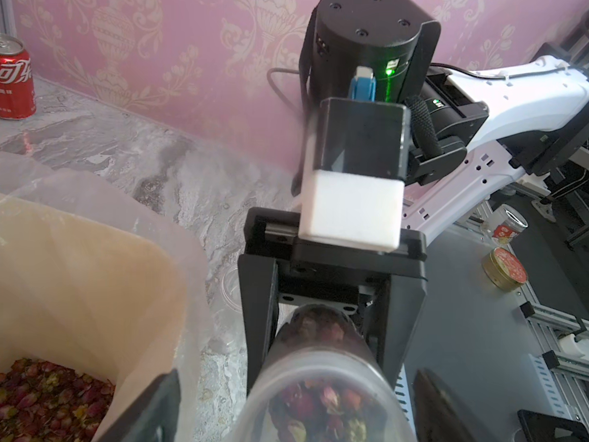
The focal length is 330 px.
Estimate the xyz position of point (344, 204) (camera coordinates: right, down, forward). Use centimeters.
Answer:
(1.6, -0.5, 10.5)

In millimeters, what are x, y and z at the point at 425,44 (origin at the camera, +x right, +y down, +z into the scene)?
(77, -98, 188)

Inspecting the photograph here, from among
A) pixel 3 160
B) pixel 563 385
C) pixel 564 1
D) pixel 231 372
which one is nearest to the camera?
pixel 3 160

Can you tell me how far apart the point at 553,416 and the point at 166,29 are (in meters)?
1.01

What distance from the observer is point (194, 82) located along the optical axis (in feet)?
2.28

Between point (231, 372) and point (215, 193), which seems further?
point (215, 193)

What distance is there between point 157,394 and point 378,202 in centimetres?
7.8

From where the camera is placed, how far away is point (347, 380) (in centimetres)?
10.0

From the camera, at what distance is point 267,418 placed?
100 millimetres

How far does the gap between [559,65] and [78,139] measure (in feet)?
2.34

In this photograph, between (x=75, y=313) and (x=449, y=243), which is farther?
(x=449, y=243)

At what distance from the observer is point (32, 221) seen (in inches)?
8.27

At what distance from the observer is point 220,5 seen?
0.59 m

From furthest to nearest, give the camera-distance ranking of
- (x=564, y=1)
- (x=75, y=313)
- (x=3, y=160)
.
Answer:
(x=564, y=1) → (x=75, y=313) → (x=3, y=160)

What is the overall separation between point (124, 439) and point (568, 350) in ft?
3.26

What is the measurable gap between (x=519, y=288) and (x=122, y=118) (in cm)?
101.0

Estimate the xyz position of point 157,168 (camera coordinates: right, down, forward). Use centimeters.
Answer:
(-25.9, -9.5, 61.9)

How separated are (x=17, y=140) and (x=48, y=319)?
1.370 ft

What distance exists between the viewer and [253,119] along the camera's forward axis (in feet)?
2.45

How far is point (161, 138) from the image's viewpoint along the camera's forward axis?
2.196 ft

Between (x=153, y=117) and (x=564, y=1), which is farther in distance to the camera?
(x=153, y=117)

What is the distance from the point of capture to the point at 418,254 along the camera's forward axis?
0.18m

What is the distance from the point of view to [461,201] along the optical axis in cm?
45.9
